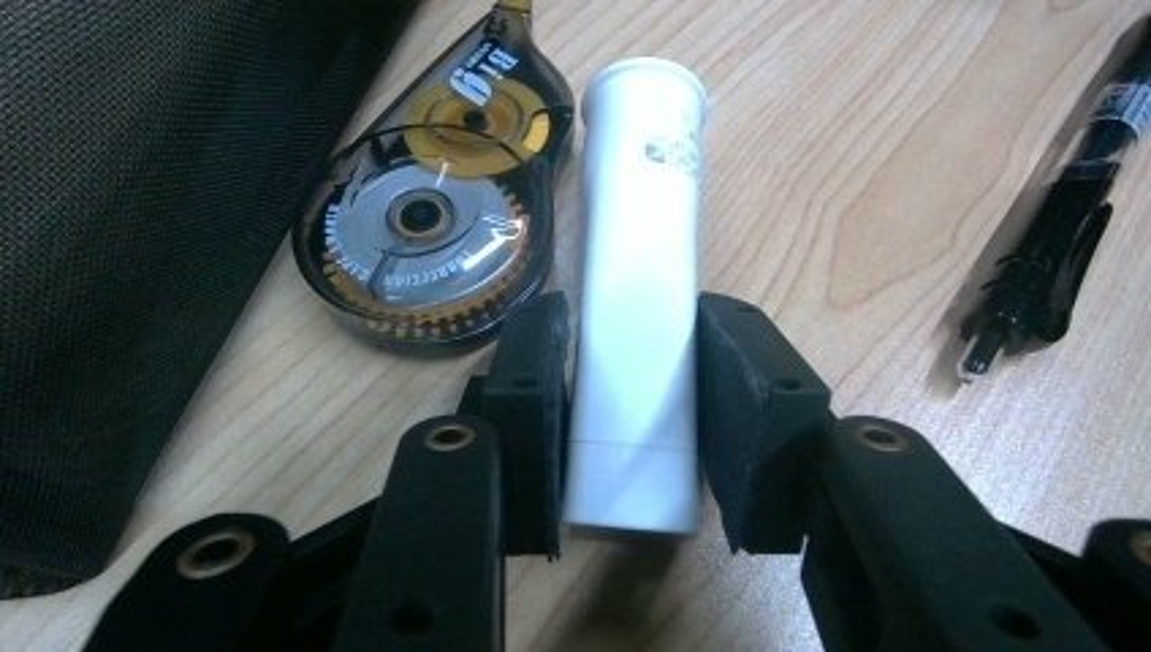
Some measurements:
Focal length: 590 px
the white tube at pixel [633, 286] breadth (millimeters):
18
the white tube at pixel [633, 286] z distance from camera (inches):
3.5
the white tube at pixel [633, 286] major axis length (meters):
0.076
